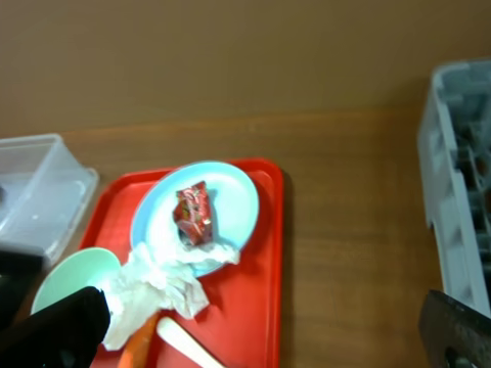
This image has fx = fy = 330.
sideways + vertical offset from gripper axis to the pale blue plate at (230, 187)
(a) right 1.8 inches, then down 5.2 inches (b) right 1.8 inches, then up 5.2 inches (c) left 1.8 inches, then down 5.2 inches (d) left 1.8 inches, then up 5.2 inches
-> c
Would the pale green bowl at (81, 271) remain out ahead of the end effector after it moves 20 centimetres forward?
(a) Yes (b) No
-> a
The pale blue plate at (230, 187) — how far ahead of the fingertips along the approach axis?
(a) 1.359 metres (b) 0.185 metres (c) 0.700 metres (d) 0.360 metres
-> d
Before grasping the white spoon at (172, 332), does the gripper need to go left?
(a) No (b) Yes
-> b
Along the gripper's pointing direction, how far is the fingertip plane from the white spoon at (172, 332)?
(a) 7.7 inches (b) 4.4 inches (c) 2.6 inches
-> a
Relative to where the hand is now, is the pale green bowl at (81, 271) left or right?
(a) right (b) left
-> b
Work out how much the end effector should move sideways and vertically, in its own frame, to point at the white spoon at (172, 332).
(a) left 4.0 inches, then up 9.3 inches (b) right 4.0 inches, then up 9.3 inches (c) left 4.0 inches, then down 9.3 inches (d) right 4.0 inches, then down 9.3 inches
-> c
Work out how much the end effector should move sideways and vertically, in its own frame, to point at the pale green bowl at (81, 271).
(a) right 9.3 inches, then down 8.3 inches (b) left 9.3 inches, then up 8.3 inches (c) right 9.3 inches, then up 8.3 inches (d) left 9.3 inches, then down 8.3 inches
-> d
